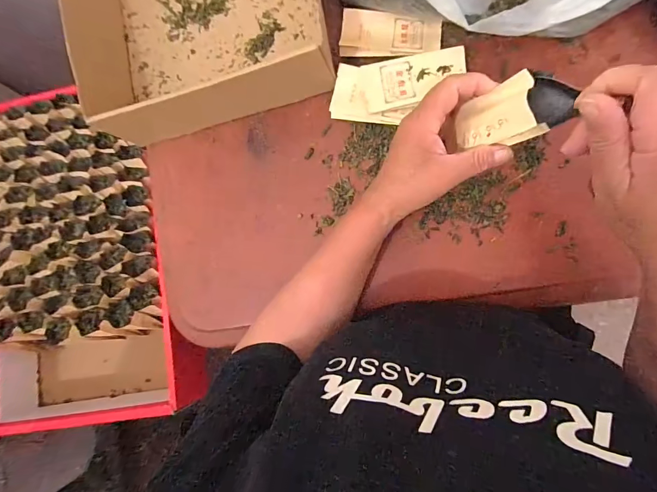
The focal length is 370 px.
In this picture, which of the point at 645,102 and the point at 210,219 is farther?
the point at 210,219

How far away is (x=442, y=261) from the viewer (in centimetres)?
39.4

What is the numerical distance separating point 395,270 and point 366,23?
0.275m

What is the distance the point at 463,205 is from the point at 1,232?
26.96 inches

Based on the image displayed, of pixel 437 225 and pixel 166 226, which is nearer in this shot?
pixel 437 225

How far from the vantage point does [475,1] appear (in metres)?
0.325

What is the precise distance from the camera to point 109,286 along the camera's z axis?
0.552 meters

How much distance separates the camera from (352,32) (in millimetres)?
407

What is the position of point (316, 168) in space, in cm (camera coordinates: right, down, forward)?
(-1.2, -8.9, 42.3)

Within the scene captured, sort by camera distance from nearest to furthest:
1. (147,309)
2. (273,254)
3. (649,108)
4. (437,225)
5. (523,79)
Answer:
1. (649,108)
2. (523,79)
3. (437,225)
4. (273,254)
5. (147,309)

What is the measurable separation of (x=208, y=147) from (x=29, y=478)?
2.770ft

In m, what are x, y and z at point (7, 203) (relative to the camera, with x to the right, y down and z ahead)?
(-0.472, -0.063, 0.577)

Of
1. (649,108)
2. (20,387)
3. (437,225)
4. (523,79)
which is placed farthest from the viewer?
(20,387)

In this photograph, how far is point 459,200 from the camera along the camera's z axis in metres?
0.385

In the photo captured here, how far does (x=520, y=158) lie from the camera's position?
1.220ft

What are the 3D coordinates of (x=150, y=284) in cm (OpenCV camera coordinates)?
(-25.3, 5.4, 54.5)

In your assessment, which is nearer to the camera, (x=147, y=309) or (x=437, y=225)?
(x=437, y=225)

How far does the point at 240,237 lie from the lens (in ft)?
1.467

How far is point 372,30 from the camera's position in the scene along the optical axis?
0.405 m

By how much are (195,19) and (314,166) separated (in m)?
0.240

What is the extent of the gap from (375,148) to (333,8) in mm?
169

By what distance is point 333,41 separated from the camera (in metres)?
0.422

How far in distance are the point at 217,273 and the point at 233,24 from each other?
303 millimetres
